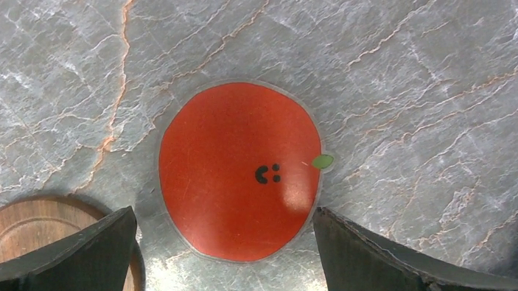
left/right distance from the fingertips to the dark brown coaster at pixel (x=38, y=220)
Measure in inches. left: 3.6 inches
